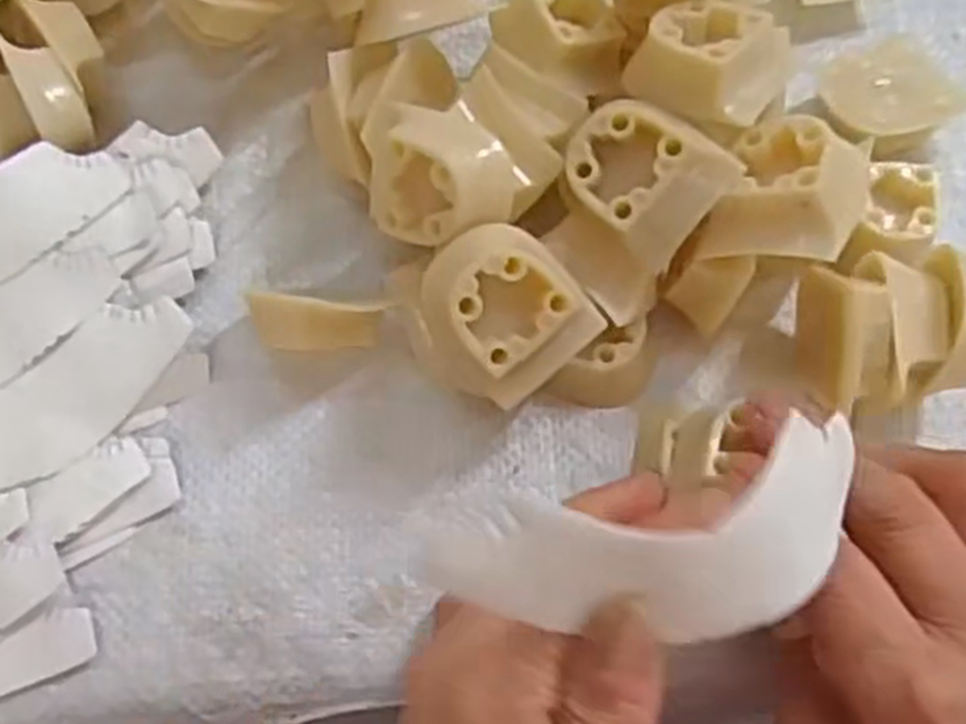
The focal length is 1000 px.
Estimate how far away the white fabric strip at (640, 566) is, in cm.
21.2
